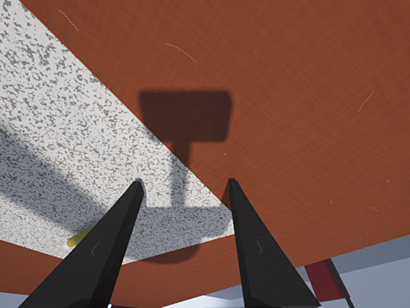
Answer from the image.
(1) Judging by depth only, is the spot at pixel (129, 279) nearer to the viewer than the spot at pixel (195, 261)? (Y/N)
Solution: N
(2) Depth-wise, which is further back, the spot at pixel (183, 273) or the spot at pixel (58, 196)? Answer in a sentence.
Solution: It would be the spot at pixel (183, 273).
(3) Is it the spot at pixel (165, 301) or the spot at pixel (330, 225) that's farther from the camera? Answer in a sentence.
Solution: The spot at pixel (165, 301), it's more distant.
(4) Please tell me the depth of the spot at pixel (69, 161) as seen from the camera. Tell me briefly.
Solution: Looks like 13.2 cm.
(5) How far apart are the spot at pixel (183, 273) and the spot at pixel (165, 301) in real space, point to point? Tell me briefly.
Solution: 28.9 cm
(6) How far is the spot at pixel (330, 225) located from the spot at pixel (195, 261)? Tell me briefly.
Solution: About 20.5 cm apart.
